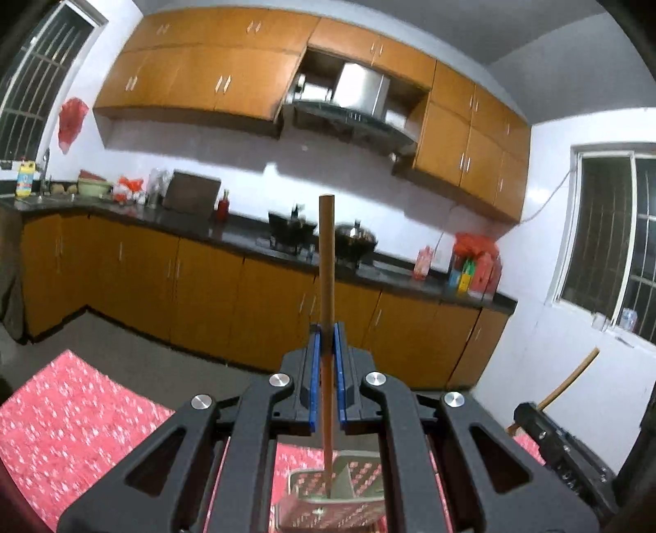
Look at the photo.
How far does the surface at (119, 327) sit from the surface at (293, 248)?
I get 1304mm.
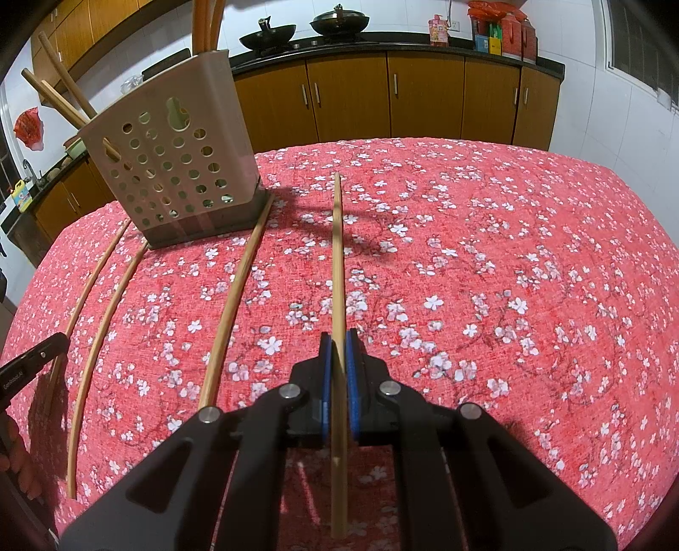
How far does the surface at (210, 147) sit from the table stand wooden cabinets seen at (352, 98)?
I get 1189mm.
